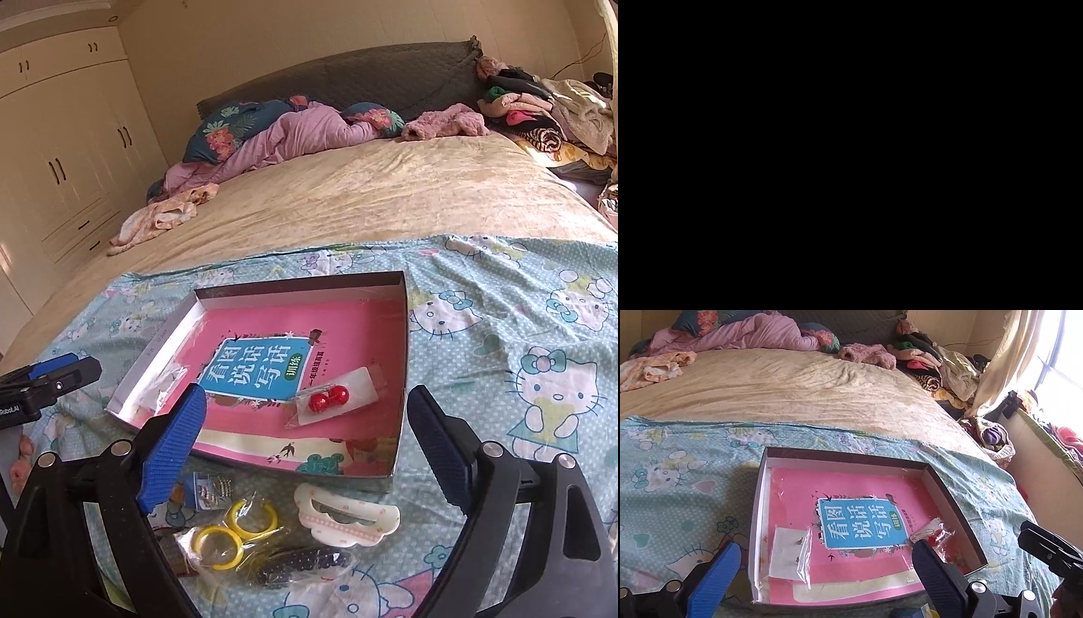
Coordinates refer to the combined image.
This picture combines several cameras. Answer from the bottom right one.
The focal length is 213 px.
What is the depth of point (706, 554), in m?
0.205
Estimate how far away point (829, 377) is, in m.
0.792
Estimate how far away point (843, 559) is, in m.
0.234
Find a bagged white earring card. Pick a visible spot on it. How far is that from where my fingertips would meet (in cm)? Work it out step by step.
Where the fingertips would meet: at (824, 540), depth ≈ 13.1 cm
Bagged white earring card: at (789, 553), depth ≈ 21.5 cm
Forward = object depth - fingertip depth = 21.5 - 13.1 = 8.4 cm
Right of the fingertips ≈ -3.7 cm
Down from the fingertips ≈ 3.8 cm
Distance = √(forward² + right² + down²) = √(8.4² + (-3.7)² + 3.8²) = 9.9 cm
